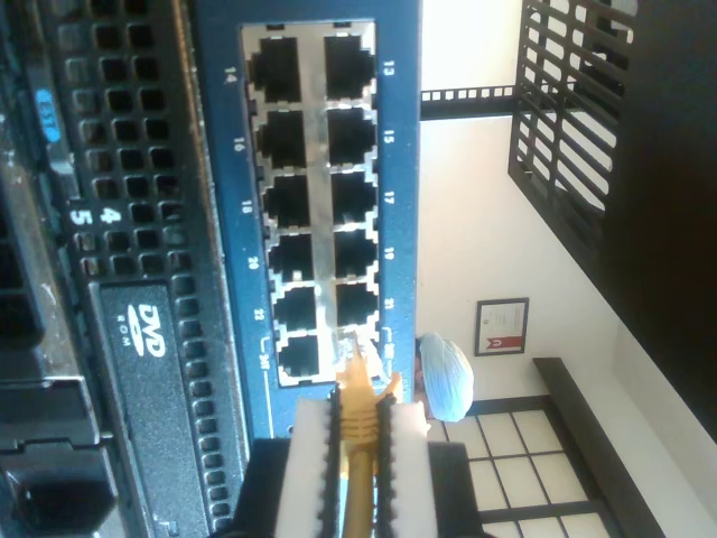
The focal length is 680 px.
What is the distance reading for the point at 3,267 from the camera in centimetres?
13.3

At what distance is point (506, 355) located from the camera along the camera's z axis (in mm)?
4406

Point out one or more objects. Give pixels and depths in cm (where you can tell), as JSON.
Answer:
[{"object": "clear plug", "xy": [357, 361]}, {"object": "blue switch", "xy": [319, 203], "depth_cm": 15.0}]

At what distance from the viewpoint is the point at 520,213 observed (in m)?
3.66

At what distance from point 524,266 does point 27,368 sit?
388.6 centimetres

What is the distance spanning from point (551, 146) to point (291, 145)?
391 millimetres

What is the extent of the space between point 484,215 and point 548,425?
1539 millimetres

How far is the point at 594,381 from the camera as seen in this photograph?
446.9 cm

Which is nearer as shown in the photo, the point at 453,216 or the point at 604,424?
the point at 453,216

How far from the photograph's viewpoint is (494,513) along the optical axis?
12.682 ft

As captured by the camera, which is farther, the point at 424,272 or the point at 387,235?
the point at 424,272

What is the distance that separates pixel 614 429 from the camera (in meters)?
4.17

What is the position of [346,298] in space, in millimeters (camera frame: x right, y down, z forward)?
(-5, 8, 165)

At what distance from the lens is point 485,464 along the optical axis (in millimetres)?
4131

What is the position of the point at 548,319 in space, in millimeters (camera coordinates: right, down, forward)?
(1129, 332, 4252)

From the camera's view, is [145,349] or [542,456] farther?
[542,456]

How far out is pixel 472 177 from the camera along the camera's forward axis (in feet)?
11.34

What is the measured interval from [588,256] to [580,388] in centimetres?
427.2
